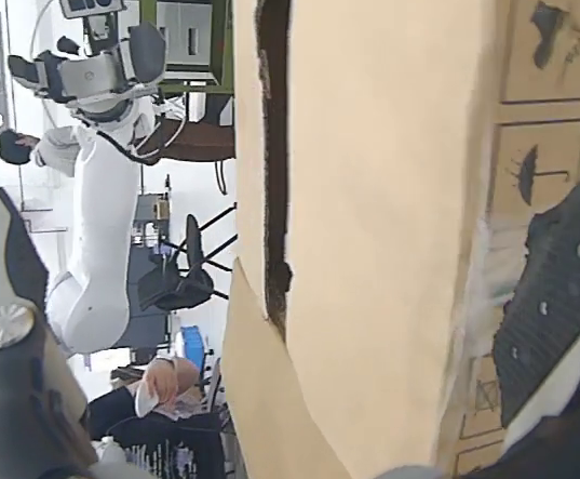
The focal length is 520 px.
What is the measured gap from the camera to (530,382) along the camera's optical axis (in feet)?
0.281

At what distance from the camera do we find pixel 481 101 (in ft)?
0.451

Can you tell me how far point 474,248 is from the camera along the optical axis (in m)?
0.156

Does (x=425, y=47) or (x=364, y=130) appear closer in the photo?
(x=425, y=47)

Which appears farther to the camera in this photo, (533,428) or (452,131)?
(452,131)

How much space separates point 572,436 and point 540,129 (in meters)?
0.106

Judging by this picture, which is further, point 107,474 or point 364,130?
point 364,130

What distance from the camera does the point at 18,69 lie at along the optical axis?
1.439ft

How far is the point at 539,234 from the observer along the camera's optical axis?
9.9 centimetres

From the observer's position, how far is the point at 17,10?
19.755ft

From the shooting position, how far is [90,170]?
0.605 metres

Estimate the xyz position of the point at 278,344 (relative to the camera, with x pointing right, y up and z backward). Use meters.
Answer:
(-0.009, -0.070, -0.363)

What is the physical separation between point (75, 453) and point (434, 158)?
0.125 meters

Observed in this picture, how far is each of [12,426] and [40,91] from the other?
476 millimetres

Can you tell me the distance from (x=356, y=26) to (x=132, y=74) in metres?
0.356

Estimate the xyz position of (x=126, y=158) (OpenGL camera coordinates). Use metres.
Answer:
(-0.196, 0.097, -0.609)

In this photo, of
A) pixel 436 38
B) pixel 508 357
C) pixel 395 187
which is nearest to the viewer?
pixel 508 357

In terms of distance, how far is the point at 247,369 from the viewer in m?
0.428

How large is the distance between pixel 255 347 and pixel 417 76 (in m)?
0.295

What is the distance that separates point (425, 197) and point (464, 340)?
4.7cm

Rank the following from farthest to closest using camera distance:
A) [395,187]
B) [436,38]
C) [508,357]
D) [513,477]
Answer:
1. [395,187]
2. [436,38]
3. [508,357]
4. [513,477]

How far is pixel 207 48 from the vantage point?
82.81 inches

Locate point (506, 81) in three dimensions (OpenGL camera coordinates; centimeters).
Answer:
(6.0, 4.4, -13.8)
